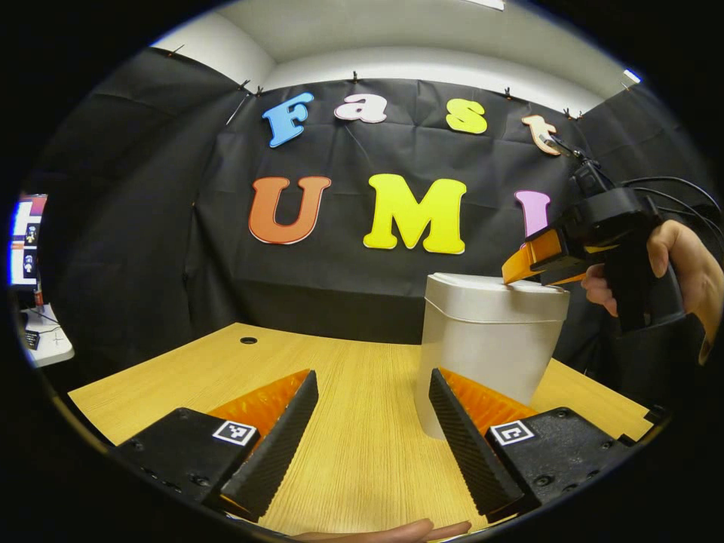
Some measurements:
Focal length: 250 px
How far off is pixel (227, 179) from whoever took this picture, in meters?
0.80 m
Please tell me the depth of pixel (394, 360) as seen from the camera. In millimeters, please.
588 mm
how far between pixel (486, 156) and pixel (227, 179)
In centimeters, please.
107 cm
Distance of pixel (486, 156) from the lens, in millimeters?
805 mm
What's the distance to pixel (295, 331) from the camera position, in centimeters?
81 cm
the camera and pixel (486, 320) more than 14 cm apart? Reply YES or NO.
YES
